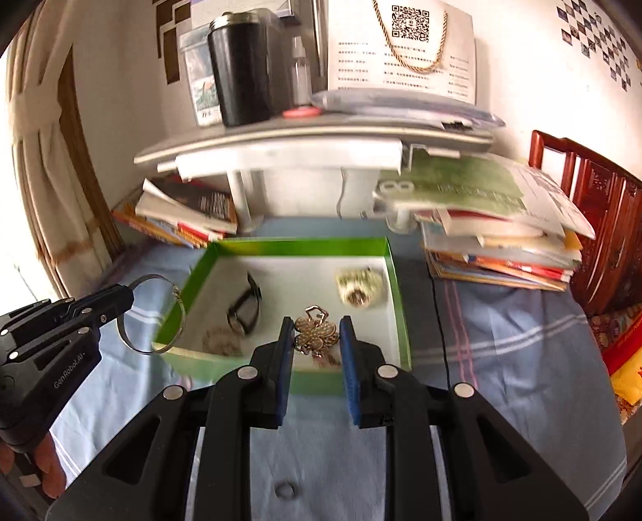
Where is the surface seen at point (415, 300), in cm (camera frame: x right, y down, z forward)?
(13.6, 5.7, 34.7)

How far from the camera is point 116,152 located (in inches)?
16.75

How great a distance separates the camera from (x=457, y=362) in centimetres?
26.4

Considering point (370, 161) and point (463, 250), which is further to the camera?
point (463, 250)

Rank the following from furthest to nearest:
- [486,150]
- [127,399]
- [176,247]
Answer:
[176,247]
[127,399]
[486,150]

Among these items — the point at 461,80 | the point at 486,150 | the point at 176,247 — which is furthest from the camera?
the point at 176,247

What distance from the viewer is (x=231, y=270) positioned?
400 mm

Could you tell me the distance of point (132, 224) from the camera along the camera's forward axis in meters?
0.461

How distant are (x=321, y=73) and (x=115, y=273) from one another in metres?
0.582

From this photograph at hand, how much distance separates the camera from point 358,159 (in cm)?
22.1

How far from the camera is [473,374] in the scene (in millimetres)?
247

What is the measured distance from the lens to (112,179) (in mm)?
430

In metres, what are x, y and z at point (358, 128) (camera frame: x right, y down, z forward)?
(0.035, -0.123, 0.212)

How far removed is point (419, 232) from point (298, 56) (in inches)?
15.73

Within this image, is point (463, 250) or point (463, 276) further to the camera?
point (463, 276)

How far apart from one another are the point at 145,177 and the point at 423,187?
0.668 metres

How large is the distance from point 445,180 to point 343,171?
0.274 metres

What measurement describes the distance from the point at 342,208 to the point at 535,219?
1.374ft

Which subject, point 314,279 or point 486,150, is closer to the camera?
point 486,150

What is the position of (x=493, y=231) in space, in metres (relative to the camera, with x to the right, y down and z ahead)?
(0.226, -0.038, 0.275)

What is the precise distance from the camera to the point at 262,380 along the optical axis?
7.4 cm

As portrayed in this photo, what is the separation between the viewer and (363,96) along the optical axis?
234mm

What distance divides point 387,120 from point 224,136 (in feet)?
0.567
